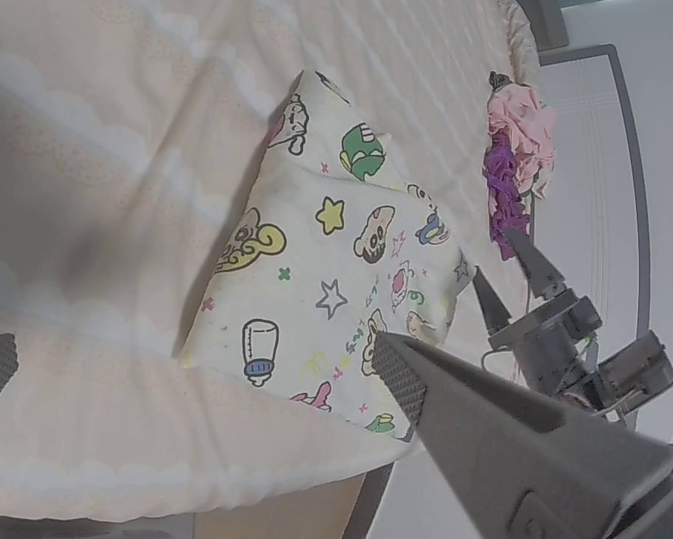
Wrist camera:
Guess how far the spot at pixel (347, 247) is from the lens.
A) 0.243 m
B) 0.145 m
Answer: A) 0.243 m
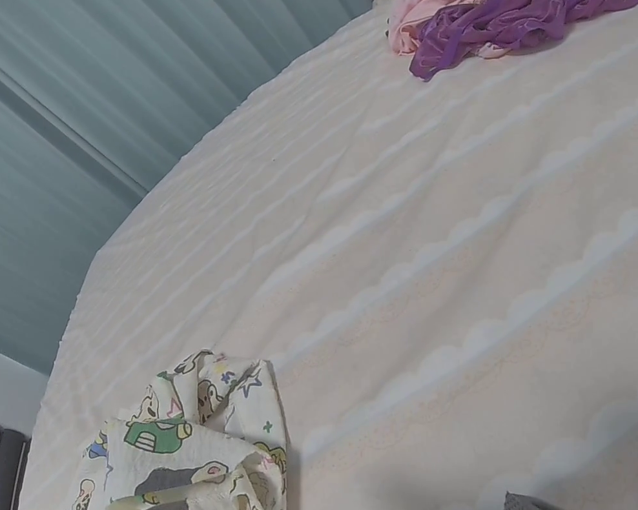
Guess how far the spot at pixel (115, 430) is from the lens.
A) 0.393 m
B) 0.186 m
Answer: B) 0.186 m
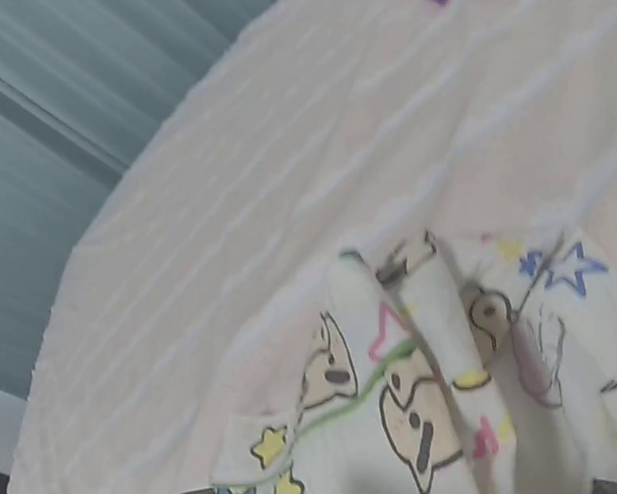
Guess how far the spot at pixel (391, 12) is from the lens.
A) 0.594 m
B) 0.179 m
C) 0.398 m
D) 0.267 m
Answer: C) 0.398 m
